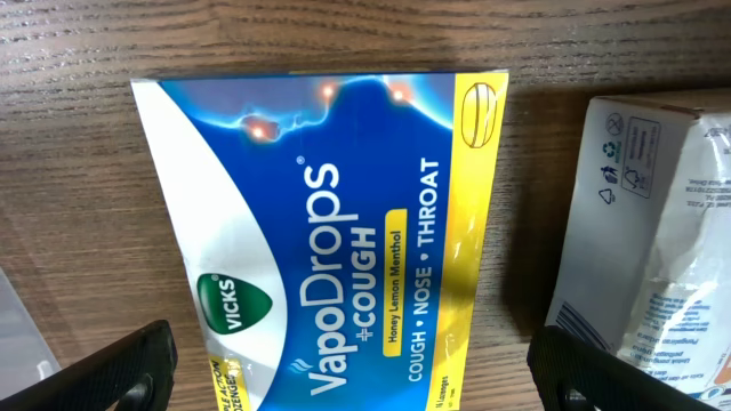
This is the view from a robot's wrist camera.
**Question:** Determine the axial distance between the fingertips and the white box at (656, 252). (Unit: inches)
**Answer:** 0.3 inches.

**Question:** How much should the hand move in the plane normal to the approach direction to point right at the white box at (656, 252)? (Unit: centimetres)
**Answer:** Right 7.4 centimetres, up 2.1 centimetres.

